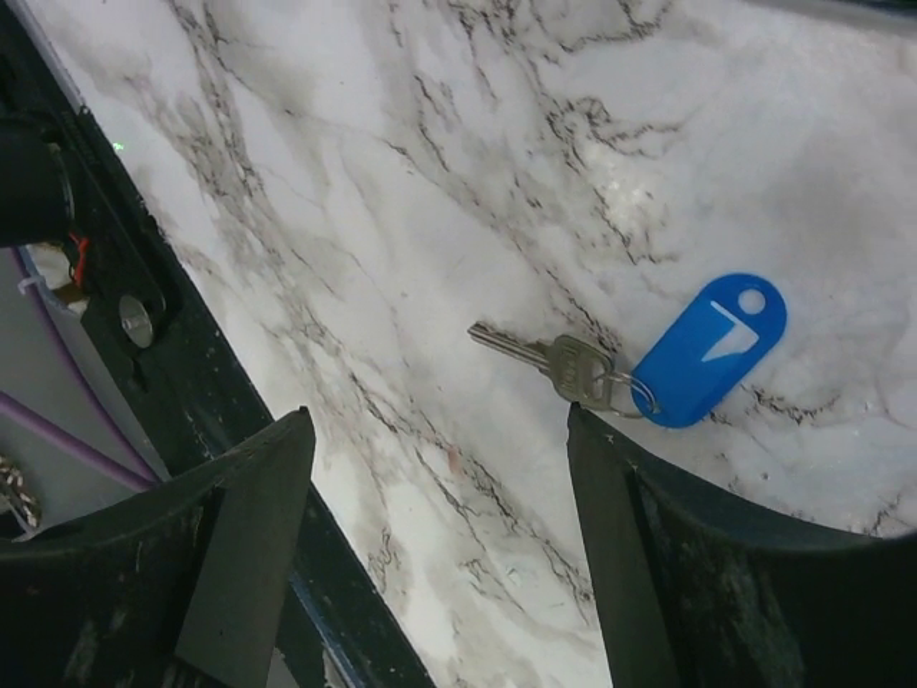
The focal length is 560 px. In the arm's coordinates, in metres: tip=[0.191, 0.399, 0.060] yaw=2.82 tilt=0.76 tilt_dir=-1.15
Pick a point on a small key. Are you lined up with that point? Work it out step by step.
Small key: pixel (578, 366)
Going straight down, the gripper lands at: (519, 367)
Error right in the image: about 0.022 m
Error up in the image: about 0.006 m
Image right, in the arm's axes = (cos(yaw), sin(yaw)) = (cos(2.82), sin(2.82)) = (-0.949, 0.316)
Image up, in the arm's axes = (-sin(yaw), cos(yaw)) = (-0.316, -0.949)
Move = error right * image right + error up * image up = 0.022 * (-0.949, 0.316) + 0.006 * (-0.316, -0.949) = (-0.023, 0.001) m
New position = tip + move = (0.191, 0.399) + (-0.023, 0.001) = (0.168, 0.400) m
Length of the move = sqrt((-0.023)^2 + 0.001^2) = 0.023 m
Lined up (within 0.02 m)? 0.023 >= 0.02, so no
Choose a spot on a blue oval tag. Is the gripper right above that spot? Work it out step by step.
Blue oval tag: pixel (734, 323)
Going straight down, the gripper lands at: (519, 367)
Error right in the image: about 0.063 m
Error up in the image: about 0.026 m
Image right, in the arm's axes = (cos(yaw), sin(yaw)) = (cos(2.82), sin(2.82)) = (-0.949, 0.316)
Image up, in the arm's axes = (-sin(yaw), cos(yaw)) = (-0.316, -0.949)
Move = error right * image right + error up * image up = 0.063 * (-0.949, 0.316) + 0.026 * (-0.316, -0.949) = (-0.068, -0.005) m
New position = tip + move = (0.191, 0.399) + (-0.068, -0.005) = (0.123, 0.394) m
Length of the move = sqrt((-0.068)^2 + (-0.005)^2) = 0.068 m
Lined up (within 0.02 m)? 0.068 >= 0.02, so no
